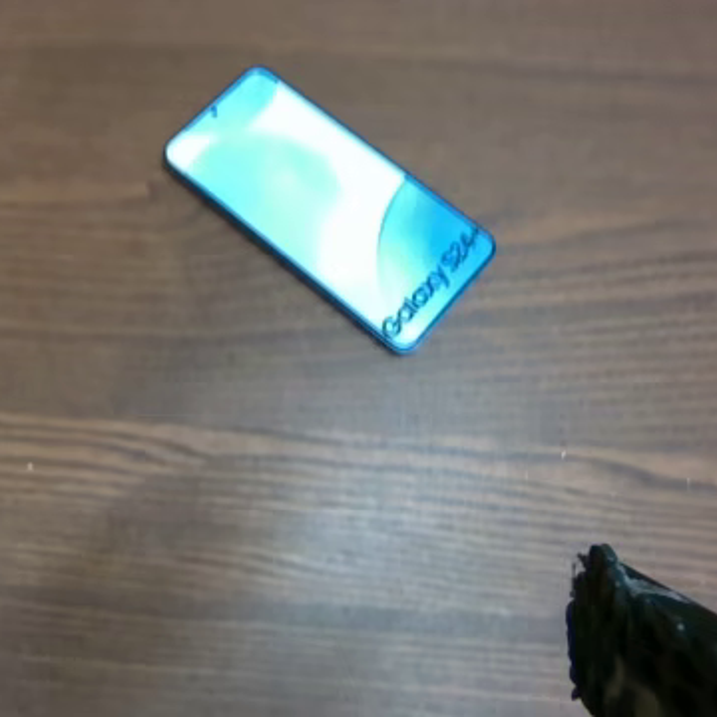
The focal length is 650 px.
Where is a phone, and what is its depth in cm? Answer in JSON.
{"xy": [363, 230], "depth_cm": 31.1}
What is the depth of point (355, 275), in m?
0.304
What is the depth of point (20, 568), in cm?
26.9
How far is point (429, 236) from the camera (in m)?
0.310
